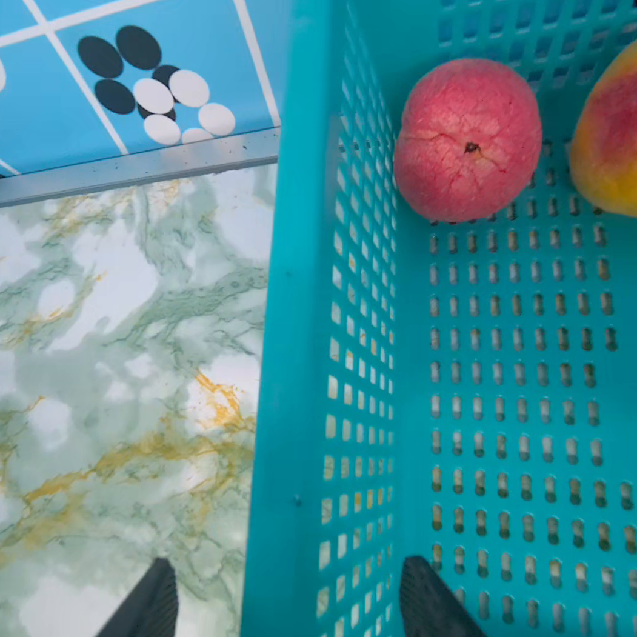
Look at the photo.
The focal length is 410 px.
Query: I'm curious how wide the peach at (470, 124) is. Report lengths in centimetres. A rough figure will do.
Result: 5 centimetres
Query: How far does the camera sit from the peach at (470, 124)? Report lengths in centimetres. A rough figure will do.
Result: 16 centimetres
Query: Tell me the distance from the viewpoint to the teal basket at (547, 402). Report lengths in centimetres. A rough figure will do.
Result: 18 centimetres
